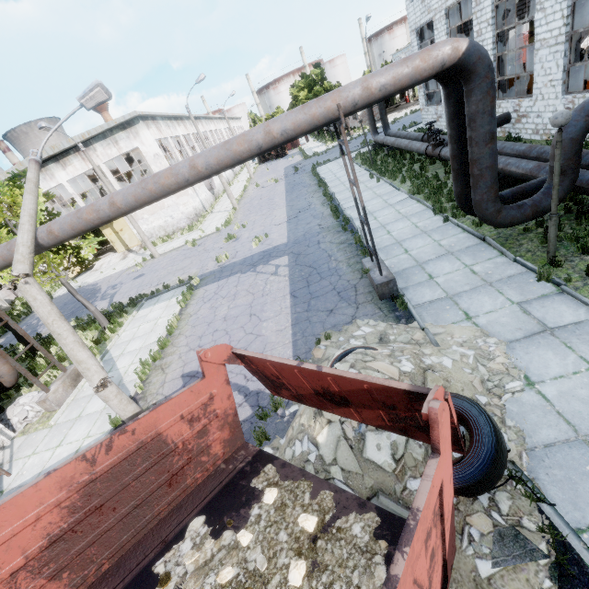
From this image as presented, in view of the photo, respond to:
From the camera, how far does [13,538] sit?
8.55 feet

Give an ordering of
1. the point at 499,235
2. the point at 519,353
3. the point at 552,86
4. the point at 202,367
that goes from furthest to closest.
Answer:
the point at 552,86 > the point at 499,235 > the point at 519,353 > the point at 202,367

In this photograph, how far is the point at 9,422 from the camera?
10.6m

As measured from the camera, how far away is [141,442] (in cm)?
346

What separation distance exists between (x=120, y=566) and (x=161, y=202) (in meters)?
29.7

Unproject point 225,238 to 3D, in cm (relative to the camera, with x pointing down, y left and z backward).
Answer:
(-375, 468, -1983)

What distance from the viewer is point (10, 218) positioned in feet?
36.5

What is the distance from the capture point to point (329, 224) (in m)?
15.4

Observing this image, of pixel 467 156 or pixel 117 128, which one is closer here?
pixel 467 156

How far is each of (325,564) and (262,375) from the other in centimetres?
238

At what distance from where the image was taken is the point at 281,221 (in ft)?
62.9

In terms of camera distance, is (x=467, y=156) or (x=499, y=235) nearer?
(x=467, y=156)

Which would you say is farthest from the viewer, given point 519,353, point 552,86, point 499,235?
point 552,86

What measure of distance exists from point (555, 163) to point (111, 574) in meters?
9.82

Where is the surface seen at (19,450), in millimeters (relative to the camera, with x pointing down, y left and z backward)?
(4966, 8745, -9375)

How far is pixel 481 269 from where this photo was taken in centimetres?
814

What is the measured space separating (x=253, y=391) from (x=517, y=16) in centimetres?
3237

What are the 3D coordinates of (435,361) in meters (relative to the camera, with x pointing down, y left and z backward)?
(1.27, -2.68, -5.59)

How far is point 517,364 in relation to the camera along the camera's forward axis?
5566 mm

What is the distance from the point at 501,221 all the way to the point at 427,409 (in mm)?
7494

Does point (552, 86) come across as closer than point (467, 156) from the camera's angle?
No

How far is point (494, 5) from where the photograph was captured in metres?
14.1

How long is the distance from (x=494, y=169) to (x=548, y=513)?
678cm
